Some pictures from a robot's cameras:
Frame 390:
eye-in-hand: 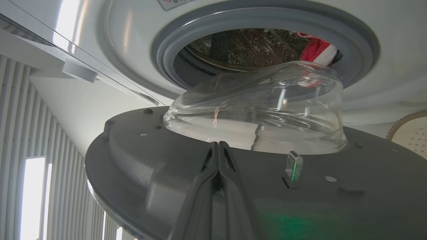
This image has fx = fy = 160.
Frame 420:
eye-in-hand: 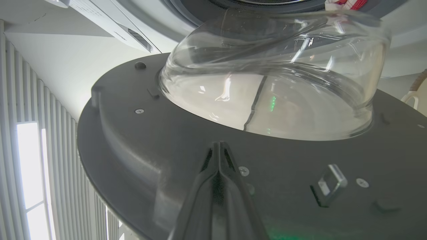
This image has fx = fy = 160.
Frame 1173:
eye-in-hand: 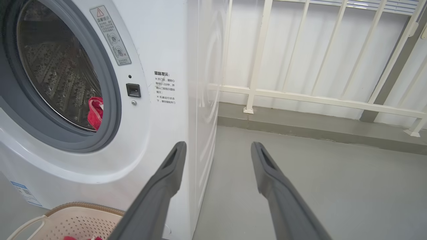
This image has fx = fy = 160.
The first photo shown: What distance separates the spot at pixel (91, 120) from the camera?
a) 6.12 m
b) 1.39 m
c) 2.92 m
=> b
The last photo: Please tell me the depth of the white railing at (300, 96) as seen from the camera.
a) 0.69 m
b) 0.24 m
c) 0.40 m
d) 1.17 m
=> d
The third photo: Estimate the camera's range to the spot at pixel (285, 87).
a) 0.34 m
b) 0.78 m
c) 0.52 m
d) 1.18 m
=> d
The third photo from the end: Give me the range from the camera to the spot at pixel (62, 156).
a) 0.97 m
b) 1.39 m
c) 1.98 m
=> b
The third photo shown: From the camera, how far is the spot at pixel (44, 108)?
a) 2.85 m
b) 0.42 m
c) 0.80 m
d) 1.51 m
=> b
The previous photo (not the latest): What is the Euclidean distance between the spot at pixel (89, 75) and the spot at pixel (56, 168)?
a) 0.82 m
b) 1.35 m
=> a
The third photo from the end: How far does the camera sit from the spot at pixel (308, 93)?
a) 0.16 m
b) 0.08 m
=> a
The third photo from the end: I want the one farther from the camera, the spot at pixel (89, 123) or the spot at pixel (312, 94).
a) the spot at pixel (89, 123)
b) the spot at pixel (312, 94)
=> a
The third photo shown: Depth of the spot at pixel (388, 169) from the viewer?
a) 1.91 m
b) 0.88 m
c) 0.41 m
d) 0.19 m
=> b
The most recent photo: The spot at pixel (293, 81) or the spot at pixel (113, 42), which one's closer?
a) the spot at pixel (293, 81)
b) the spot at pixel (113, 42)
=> b
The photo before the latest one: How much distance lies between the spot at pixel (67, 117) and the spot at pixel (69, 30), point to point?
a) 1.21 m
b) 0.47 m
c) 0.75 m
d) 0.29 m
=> c
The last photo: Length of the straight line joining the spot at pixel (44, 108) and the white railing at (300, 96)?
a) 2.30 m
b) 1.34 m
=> b
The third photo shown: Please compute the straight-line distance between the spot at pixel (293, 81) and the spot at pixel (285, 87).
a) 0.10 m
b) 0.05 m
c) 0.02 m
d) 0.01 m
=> a
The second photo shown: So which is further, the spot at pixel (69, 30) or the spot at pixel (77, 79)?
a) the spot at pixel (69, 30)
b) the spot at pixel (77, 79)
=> b
